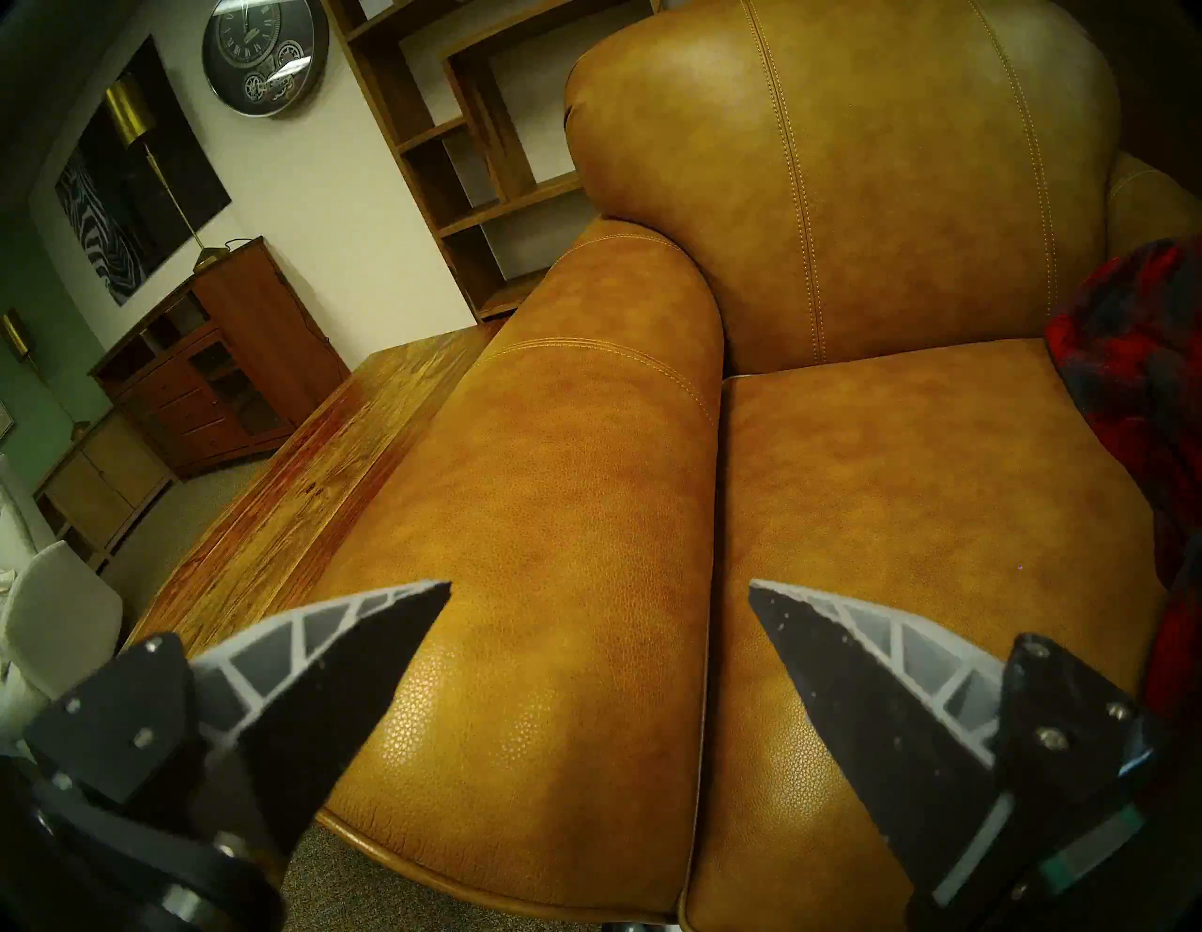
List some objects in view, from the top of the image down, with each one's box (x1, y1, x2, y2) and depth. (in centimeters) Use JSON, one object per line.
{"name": "brown leather armchair", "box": [314, 0, 1202, 932], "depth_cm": 53.5}
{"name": "wooden shelf unit", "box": [323, 0, 661, 321], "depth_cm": 116.7}
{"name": "brown wooden cabinet", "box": [91, 237, 349, 476], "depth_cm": 184.6}
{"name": "wooden side table", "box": [126, 320, 503, 656], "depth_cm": 66.5}

